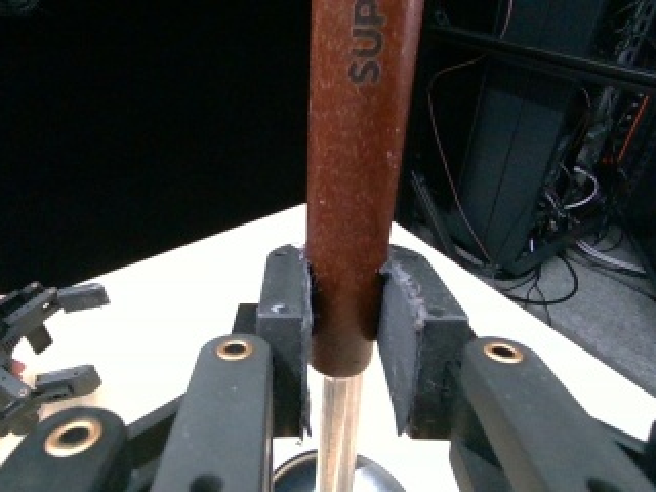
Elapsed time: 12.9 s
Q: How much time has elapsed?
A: 12.9 s
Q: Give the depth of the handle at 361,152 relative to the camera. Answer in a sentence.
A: The depth is 7.9 cm.
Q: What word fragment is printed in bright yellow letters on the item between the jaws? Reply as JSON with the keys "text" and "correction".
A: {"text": "SUP", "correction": "The letters are dark, not bright yellow."}
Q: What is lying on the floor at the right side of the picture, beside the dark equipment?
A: Cables
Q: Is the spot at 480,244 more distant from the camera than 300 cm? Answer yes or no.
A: no
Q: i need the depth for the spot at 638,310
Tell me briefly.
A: Approximately 142.4 cm.
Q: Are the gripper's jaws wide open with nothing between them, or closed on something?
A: Closed on something
